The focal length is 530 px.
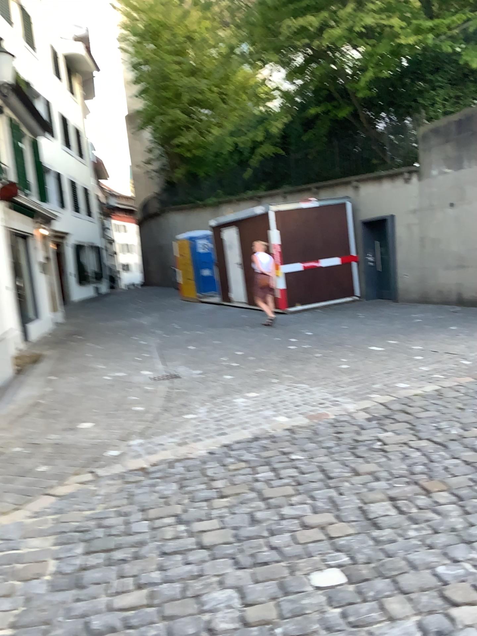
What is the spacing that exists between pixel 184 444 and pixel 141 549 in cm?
157

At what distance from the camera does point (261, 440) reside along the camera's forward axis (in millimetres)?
4102

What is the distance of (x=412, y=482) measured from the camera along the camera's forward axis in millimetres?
3025

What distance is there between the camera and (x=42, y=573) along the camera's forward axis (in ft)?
8.26

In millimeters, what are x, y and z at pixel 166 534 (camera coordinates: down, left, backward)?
(1157, 368, -2742)

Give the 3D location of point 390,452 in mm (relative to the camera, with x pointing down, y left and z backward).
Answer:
(940, -1017, -3523)

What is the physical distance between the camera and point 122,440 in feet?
14.5

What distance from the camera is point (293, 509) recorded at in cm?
287

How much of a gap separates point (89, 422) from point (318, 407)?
7.01 ft

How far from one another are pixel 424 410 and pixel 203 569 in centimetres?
260

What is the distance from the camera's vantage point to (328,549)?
243 cm

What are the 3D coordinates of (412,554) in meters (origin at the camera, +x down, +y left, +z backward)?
(1.06, -0.77, -2.31)

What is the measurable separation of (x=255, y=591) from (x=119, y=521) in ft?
3.47

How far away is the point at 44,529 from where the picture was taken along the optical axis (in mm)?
2959

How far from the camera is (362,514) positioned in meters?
2.72

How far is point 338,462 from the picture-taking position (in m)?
3.47
